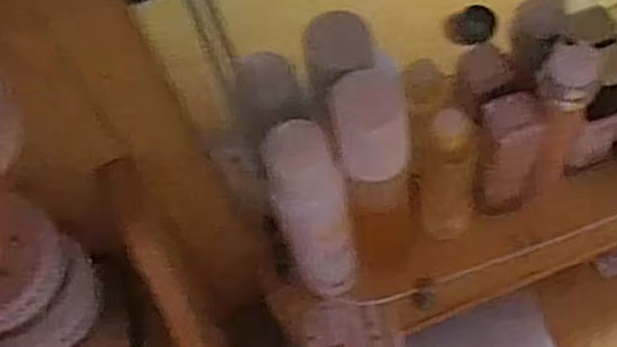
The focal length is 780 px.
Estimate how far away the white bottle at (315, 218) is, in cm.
48.0
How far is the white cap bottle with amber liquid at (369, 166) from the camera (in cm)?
48.4
